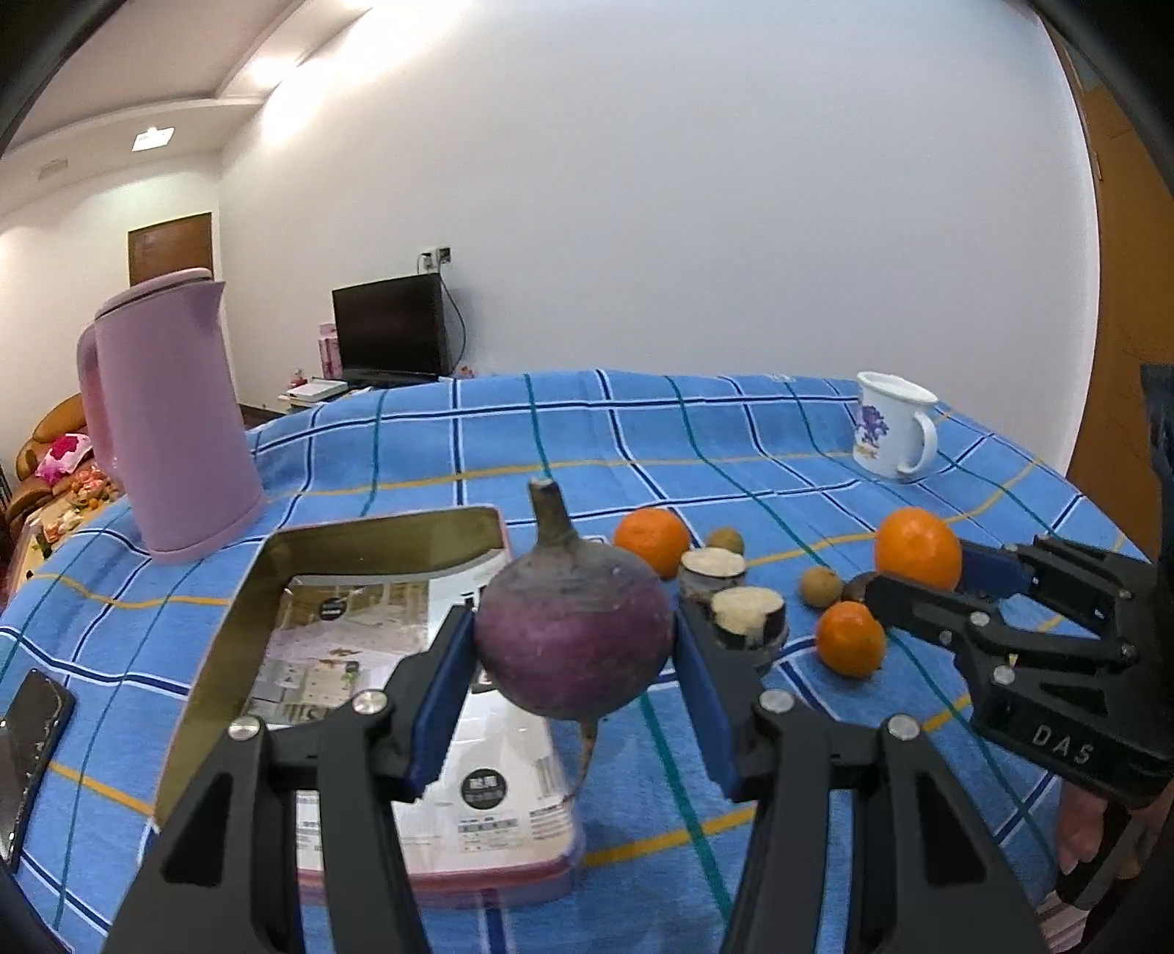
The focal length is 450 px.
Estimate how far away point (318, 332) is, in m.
2.300
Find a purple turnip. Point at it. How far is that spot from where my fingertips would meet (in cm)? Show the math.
Where the fingertips would meet: pixel (573, 618), depth ≈ 13.1 cm
Purple turnip: pixel (574, 635), depth ≈ 9.4 cm
Forward = object depth − fingertip depth = 9.4 − 13.1 = -3.7 cm
Right of the fingertips ≈ 0.0 cm
Down from the fingertips ≈ -0.6 cm
Distance = √(forward² + right² + down²) = √((-3.7)² + 0.0² + (-0.6)²) = 3.7 cm
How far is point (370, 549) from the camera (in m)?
0.255
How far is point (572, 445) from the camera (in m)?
0.428
